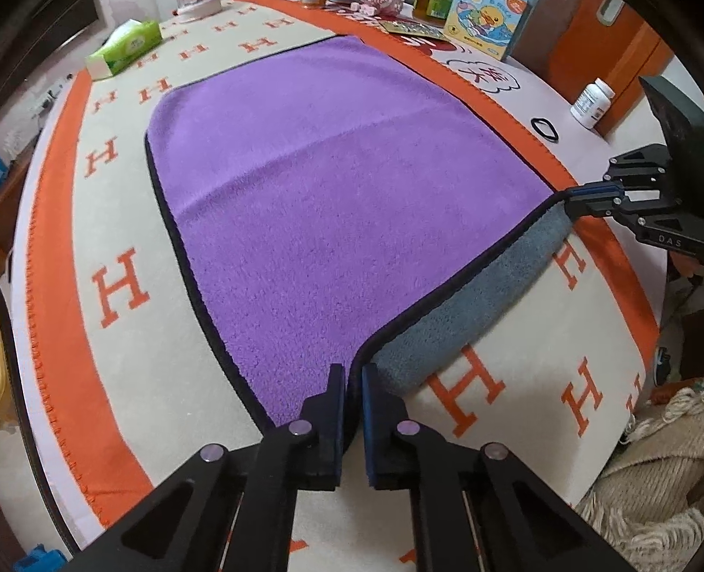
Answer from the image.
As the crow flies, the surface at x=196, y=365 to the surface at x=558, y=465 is 0.249 m.
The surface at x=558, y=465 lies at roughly 0.131 m from the camera.
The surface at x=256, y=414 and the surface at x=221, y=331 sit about 0.047 m from each other.
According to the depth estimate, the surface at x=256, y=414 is 0.126 m from the camera.
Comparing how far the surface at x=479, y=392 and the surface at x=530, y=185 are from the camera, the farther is the surface at x=530, y=185.
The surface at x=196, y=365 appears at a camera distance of 0.134 m.
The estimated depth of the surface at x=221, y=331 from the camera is 0.138 m.
